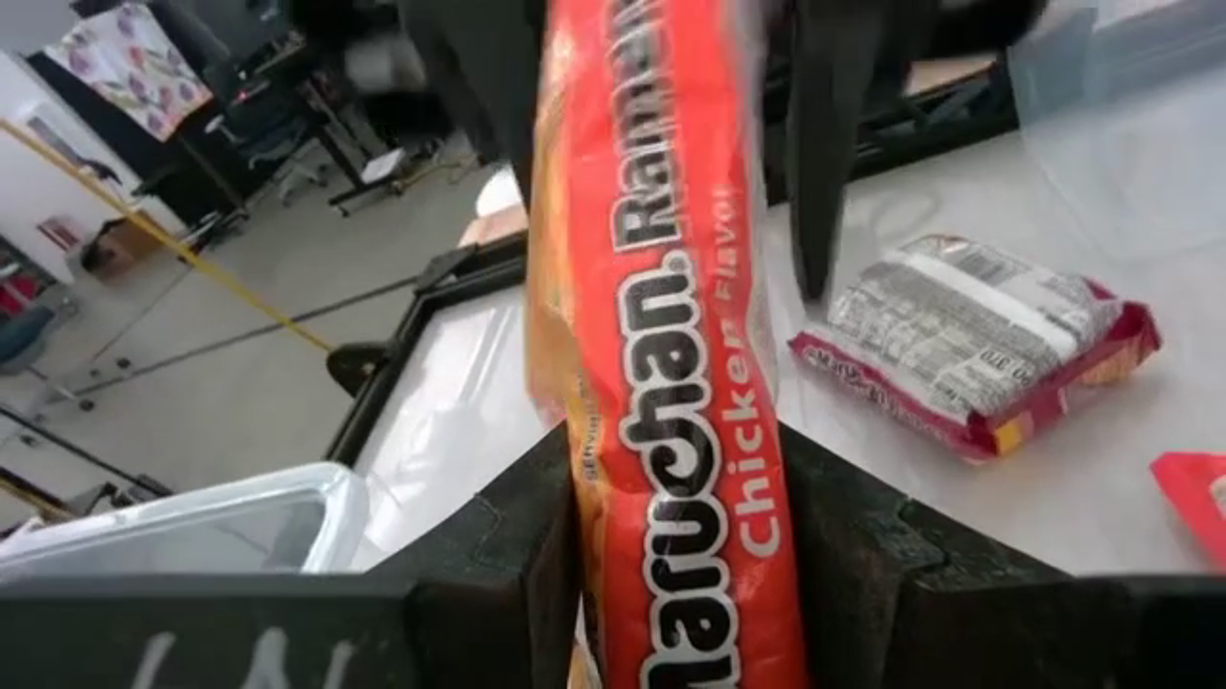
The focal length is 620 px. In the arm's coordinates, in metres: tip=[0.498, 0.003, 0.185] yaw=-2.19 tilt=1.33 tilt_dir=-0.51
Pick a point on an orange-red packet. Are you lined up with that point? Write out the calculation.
Orange-red packet: pixel (659, 383)
Going straight down, the gripper lands at: (675, 458)
Gap right in the image: about 0.009 m (measured in the arm's xy plane; from this camera angle, the point appears left of the landing spot)
Gap up in the image: about -0.017 m (measured in the arm's xy plane; from this camera angle, the point appears above the landing spot)
Image right, in the arm's axes = (cos(yaw), sin(yaw)) = (cos(-2.19), sin(-2.19)) = (-0.580, -0.814)
Image up, in the arm's axes = (-sin(yaw), cos(yaw)) = (0.814, -0.580)
Move = gap right * image right + gap up * image up = 0.009 * (-0.580, -0.814) + (-0.017) * (0.814, -0.580) = (-0.019, 0.003) m
Goal = tip + move = (0.498, 0.003) + (-0.019, 0.003) = (0.479, 0.006) m
Length of the move = sqrt((-0.019)^2 + 0.003^2) = 0.019 m
Lined up (within 0.02 m)? 0.019 < 0.02, so yes
